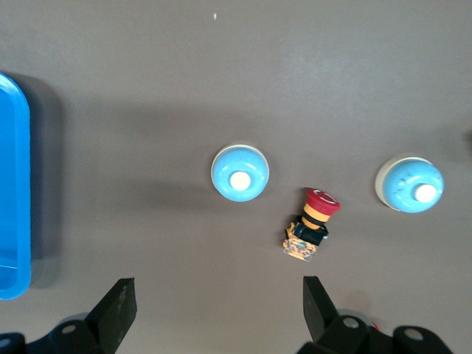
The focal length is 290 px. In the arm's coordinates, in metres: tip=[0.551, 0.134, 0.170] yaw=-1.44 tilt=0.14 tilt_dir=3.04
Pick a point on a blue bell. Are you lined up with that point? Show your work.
Blue bell: pixel (240, 173)
Spot straight below the gripper: (230, 200)
Offset right in the image ~ 0.010 m
Offset up in the image ~ 0.031 m
Image right, in the arm's axes = (cos(yaw), sin(yaw)) = (cos(-1.44), sin(-1.44)) = (0.130, -0.991)
Image up, in the arm's axes = (-sin(yaw), cos(yaw)) = (0.991, 0.130)
Move = offset right * image right + offset up * image up = 0.010 * (0.130, -0.991) + 0.031 * (0.991, 0.130) = (0.032, -0.006) m
Goal = tip + move = (0.551, 0.134) + (0.032, -0.006) = (0.583, 0.128) m
Distance to move = sqrt(0.032**2 + (-0.006)**2) = 0.033 m
Lined up (within 0.02 m)? 0.033 >= 0.02, so no
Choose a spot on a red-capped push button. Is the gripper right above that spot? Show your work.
Red-capped push button: pixel (310, 225)
Spot straight below the gripper: (230, 200)
Offset right in the image ~ 0.087 m
Offset up in the image ~ -0.034 m
Image right, in the arm's axes = (cos(yaw), sin(yaw)) = (cos(-1.44), sin(-1.44)) = (0.130, -0.991)
Image up, in the arm's axes = (-sin(yaw), cos(yaw)) = (0.991, 0.130)
Move = offset right * image right + offset up * image up = 0.087 * (0.130, -0.991) + (-0.034) * (0.991, 0.130) = (-0.022, -0.091) m
Goal = tip + move = (0.551, 0.134) + (-0.022, -0.091) = (0.529, 0.043) m
Distance to move = sqrt((-0.022)**2 + (-0.091)**2) = 0.094 m
Lined up (within 0.02 m)? 0.094 >= 0.02, so no
